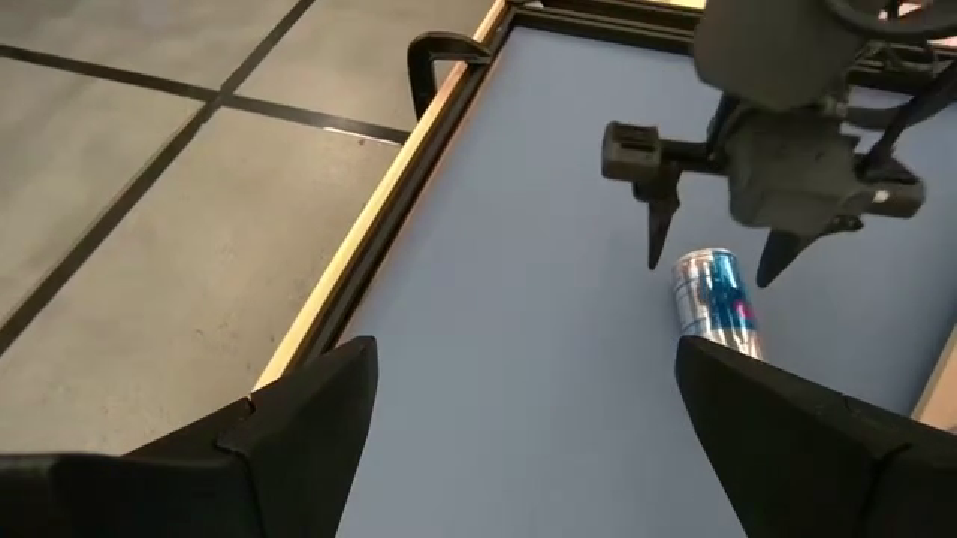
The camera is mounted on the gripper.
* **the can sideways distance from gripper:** Right: 15.9 cm
